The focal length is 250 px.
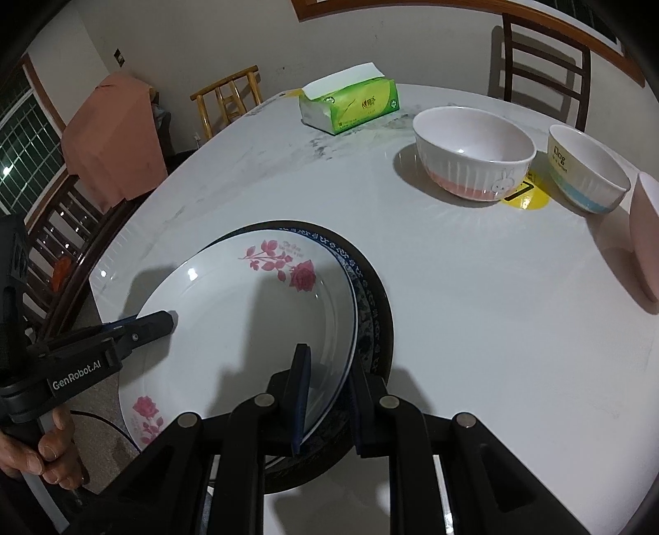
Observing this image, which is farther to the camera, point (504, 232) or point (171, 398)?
point (504, 232)

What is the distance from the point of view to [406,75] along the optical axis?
0.745 m

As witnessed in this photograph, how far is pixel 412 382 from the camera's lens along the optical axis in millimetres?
138

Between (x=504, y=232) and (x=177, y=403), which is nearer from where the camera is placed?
(x=177, y=403)

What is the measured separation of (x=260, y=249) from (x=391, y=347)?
112mm

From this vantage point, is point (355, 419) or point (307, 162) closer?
point (355, 419)

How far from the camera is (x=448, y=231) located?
187mm

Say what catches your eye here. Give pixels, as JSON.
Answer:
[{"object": "pink cloth", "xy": [111, 140]}]

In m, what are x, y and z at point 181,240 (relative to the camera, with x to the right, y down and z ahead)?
(-0.183, -0.055, 0.282)

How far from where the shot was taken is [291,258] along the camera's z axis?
0.167 m

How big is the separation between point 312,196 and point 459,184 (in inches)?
5.73

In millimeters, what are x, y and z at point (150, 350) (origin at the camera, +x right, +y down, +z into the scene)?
(-135, 51, 157)

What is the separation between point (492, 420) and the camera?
4.35 inches

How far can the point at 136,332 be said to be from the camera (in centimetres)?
13.6

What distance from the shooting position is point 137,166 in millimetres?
1423

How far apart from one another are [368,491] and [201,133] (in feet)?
7.664

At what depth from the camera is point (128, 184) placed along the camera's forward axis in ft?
4.729
